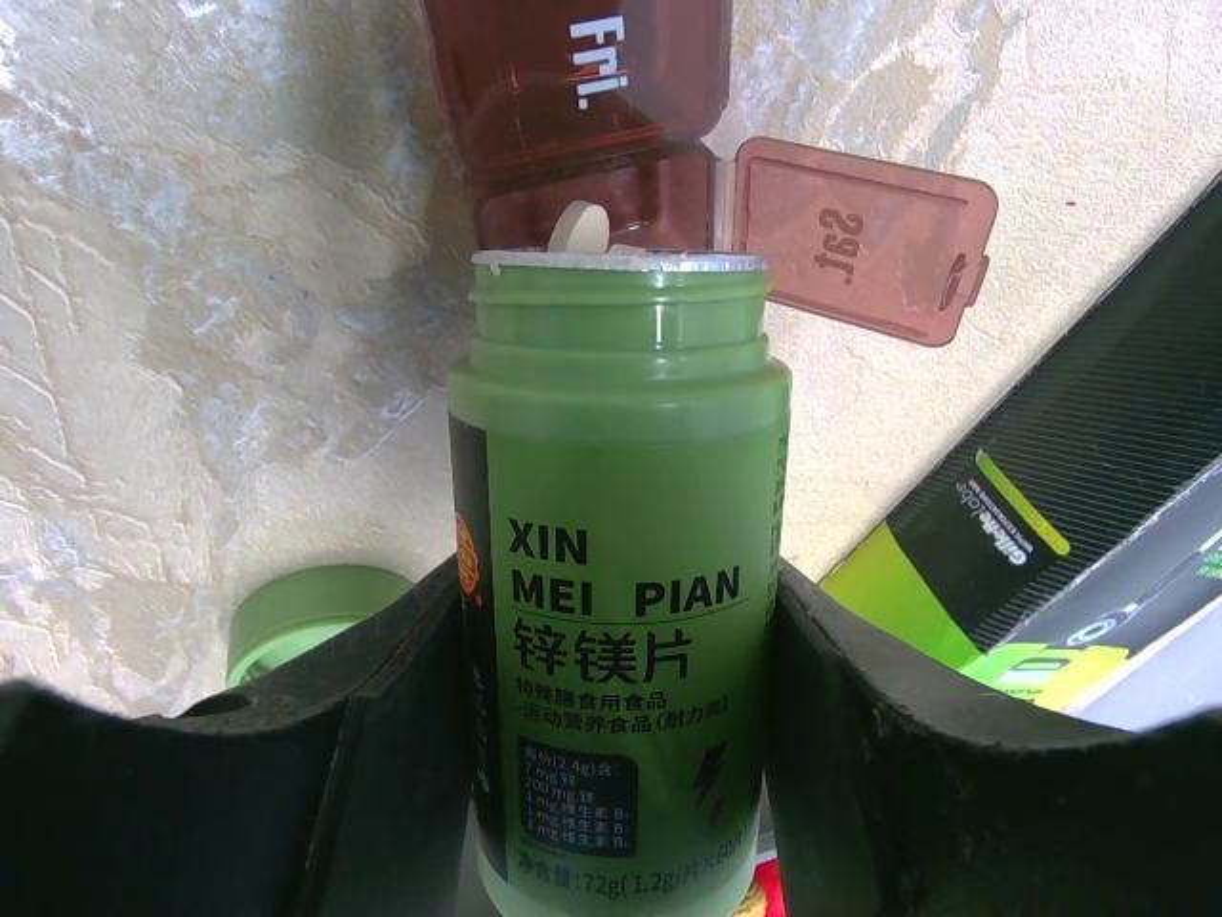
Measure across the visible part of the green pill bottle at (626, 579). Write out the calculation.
Actual size ≈ 4.3 cm
Edge pixels: (461, 579), (776, 579)
Size in pixels = 776 − 461 = 315 px
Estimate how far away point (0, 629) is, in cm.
16.4
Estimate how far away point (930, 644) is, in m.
0.23
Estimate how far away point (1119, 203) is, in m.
0.18
